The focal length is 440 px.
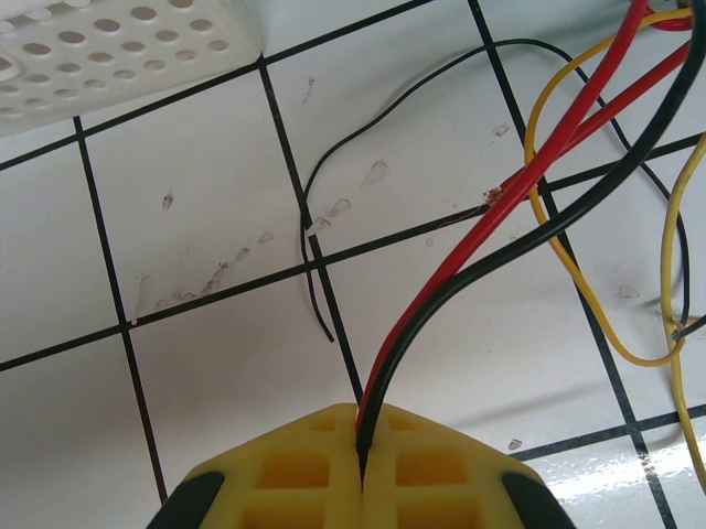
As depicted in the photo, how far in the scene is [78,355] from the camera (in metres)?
0.208

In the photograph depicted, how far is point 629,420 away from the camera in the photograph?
6.62 inches

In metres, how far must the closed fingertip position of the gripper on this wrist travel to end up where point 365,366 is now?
0.093

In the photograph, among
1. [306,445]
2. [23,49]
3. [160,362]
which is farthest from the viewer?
[160,362]

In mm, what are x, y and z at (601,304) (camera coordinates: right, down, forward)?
(100, 15, 173)

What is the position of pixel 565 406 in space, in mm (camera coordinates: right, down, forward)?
(85, 55, 172)

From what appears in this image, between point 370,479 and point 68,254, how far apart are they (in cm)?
21.1

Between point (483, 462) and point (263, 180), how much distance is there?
16.3 cm

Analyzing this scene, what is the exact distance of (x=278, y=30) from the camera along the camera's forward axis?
0.206m

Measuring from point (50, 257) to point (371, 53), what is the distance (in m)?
0.185

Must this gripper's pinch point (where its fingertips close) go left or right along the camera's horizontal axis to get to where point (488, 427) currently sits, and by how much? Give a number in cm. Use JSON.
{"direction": "right", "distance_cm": 5.4}

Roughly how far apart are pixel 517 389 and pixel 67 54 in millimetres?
222

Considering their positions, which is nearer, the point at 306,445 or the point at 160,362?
the point at 306,445

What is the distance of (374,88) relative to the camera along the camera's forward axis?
19.6cm

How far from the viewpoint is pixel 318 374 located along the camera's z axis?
7.45 inches

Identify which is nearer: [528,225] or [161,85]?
[528,225]

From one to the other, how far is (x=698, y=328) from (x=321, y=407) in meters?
0.148

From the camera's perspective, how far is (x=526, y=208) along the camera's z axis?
18.1cm

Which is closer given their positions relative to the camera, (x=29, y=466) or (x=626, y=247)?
(x=626, y=247)

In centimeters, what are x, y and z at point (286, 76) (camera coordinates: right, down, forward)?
(-3.0, -8.9, 20.3)

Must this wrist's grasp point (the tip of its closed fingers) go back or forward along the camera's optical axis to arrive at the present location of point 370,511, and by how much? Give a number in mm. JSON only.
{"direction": "back", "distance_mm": 36}

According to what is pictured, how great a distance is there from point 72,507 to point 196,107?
198 millimetres

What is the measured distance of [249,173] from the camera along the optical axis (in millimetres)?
202

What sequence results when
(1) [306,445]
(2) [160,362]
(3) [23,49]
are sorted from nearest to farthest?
(1) [306,445] → (3) [23,49] → (2) [160,362]

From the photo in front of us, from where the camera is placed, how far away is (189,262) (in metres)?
0.203

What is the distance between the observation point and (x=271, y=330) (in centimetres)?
19.4

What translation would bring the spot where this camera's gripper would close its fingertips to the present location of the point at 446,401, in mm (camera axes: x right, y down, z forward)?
(38, 21, 86)
